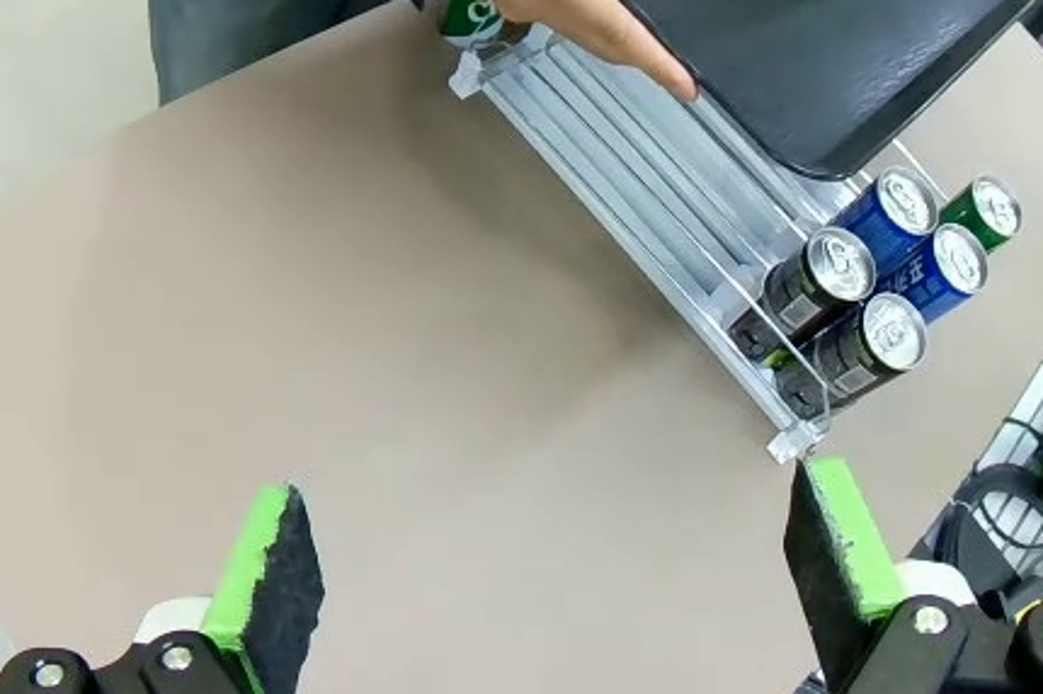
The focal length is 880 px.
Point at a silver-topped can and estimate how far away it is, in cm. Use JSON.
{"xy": [833, 272], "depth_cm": 52.2}
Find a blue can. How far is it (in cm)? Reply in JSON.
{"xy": [939, 275], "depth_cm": 52.7}
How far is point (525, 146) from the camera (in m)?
0.663
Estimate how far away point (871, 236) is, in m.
0.554
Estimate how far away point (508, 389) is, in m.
0.574
